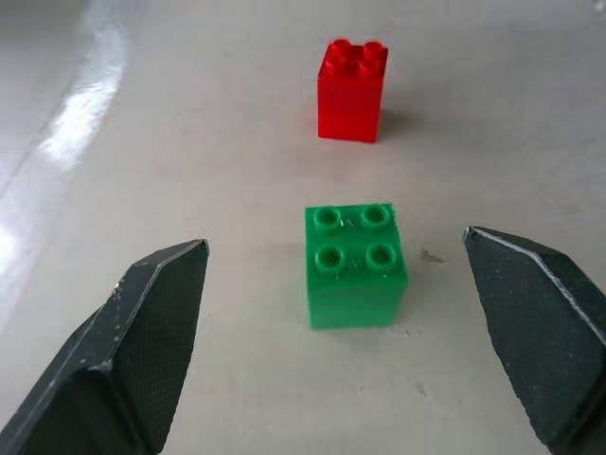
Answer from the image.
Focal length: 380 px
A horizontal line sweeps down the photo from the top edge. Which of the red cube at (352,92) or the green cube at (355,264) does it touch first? the red cube
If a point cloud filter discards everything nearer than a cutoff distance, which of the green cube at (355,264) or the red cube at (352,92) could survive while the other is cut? the red cube
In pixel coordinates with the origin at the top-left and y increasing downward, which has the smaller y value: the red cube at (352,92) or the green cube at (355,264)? the red cube
